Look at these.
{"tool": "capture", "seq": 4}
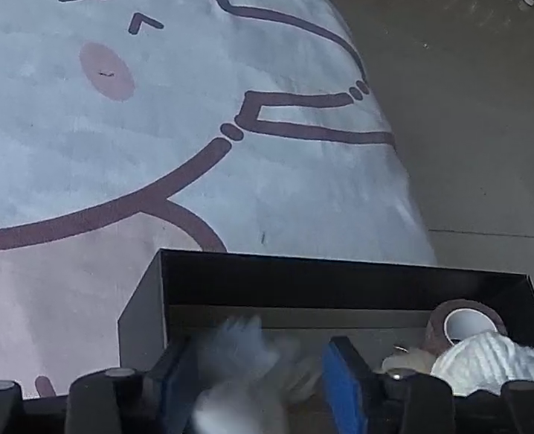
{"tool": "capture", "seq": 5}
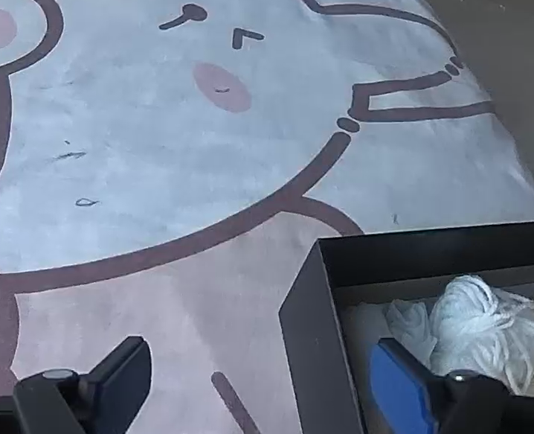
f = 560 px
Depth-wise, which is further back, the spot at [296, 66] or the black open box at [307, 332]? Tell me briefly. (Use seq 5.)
Farther: the spot at [296, 66]
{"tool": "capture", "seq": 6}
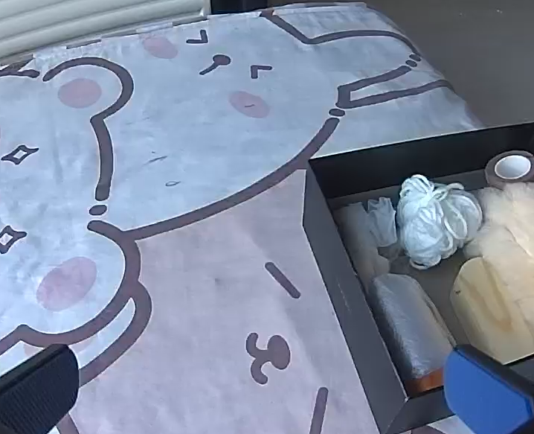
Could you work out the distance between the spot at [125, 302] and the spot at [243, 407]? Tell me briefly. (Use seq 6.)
Estimated: 0.115 m.
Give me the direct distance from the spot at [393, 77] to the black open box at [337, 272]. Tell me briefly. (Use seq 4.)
Best guess: 0.609 m.
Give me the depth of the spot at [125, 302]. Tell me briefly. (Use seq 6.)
It's roughly 0.382 m from the lens.
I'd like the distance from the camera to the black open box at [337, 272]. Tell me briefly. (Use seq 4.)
Its depth is about 0.228 m.
